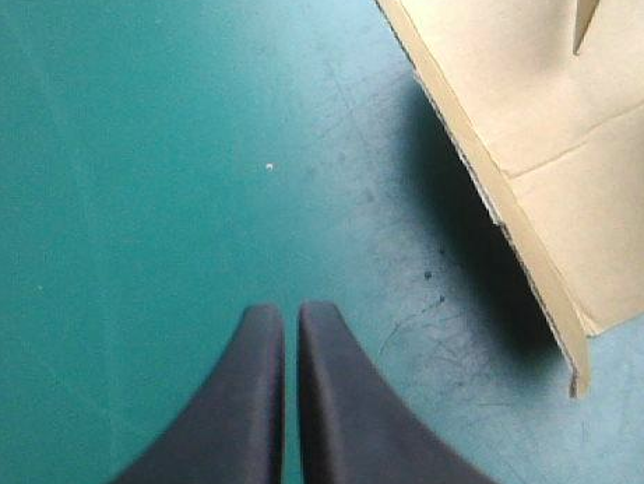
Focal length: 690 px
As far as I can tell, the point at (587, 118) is 31.6 cm from the camera.
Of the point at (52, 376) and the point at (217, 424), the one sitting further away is the point at (52, 376).
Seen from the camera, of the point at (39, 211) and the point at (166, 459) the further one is the point at (39, 211).
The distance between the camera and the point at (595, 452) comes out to 30.4 cm.
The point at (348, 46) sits 36.4 cm from the camera.
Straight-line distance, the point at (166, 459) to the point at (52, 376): 30.1 cm.
